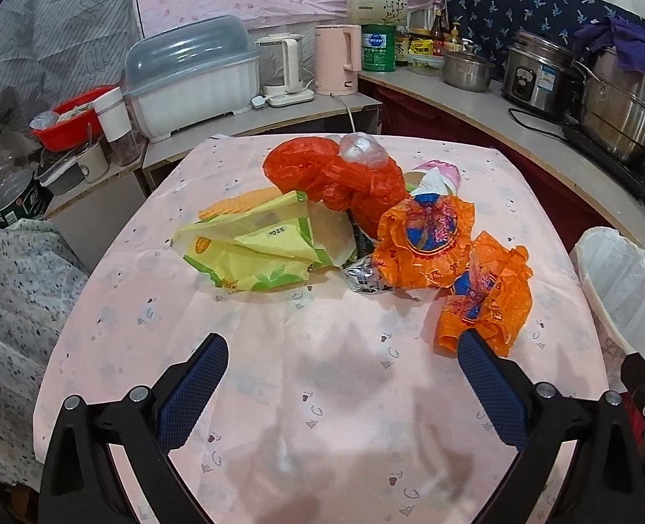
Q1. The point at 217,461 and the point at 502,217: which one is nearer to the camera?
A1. the point at 217,461

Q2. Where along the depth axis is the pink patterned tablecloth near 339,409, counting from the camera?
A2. 20.3 cm

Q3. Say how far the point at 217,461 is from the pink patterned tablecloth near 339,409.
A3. 11.2 cm

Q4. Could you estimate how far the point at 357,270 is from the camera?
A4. 25.8 cm

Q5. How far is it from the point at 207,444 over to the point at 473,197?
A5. 44.4 cm

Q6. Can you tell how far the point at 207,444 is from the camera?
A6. 18.3 cm

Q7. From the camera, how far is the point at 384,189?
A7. 23.1 cm

